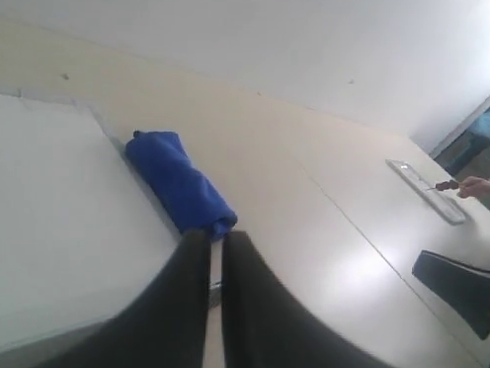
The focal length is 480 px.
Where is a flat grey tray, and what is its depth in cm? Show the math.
Pixel: (425, 191)
Edge pixels: (398, 160), (462, 222)
Span in pixels = √((462 − 398)² + (222 − 160)²) = 89 px
Physical span ≈ 21.8 cm
Depth = focal length × physical span / span in pixels = 480 × 21.8 / 89 = 117.6 cm
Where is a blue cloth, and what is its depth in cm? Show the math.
Pixel: (179, 183)
Edge pixels: (158, 198), (197, 170)
Span in pixels = √((197 − 158)² + (198 − 170)²) = 48 px
Physical span ≈ 5.4 cm
Depth = focal length × physical span / span in pixels = 480 × 5.4 / 48 = 54.0 cm
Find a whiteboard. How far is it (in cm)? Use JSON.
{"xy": [11, 196], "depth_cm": 42.7}
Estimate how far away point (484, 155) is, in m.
2.018
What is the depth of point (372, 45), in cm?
113.9
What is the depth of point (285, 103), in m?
1.129
